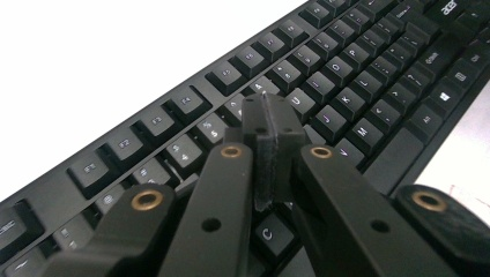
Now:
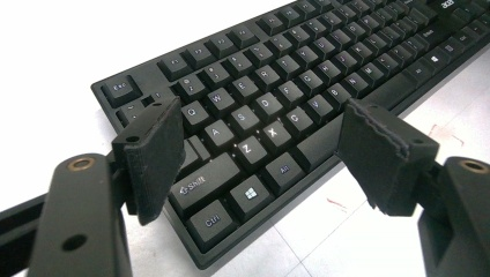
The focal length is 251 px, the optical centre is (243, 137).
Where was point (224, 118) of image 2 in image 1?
hidden
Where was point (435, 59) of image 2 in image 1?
[445, 97]
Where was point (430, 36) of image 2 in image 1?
[435, 62]
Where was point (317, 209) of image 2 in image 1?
out of view
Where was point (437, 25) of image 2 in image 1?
[441, 44]
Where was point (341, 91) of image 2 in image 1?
hidden
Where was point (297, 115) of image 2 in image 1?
[270, 230]
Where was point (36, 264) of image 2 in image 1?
on the gripper
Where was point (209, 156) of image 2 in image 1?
out of view
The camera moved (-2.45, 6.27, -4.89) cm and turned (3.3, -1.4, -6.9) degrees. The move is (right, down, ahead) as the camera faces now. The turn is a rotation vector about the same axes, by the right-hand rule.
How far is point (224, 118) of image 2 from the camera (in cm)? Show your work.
Same point in image 1: hidden, so can't triangulate
Depth by eye ~ 15.5 cm
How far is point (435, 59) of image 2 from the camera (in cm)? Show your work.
Same point in image 1: (445, 97)
Lens distortion: small
With the camera's turn undone = (445, 97) rotated by (-3.3, 1.4, 6.9) degrees = (457, 136)
Disparity in y = 136 - 59 = 77 px
Pixels from centre = 136 - 137 = -1 px
Depth = (focal length * move down - pixels from centre * move ahead) / disparity = (251 * 6.27 - (-1) * (-4.89)) / 77 = (1573.77 - 4.89) / 77 = 1568.88 / 77 = 20.4 cm
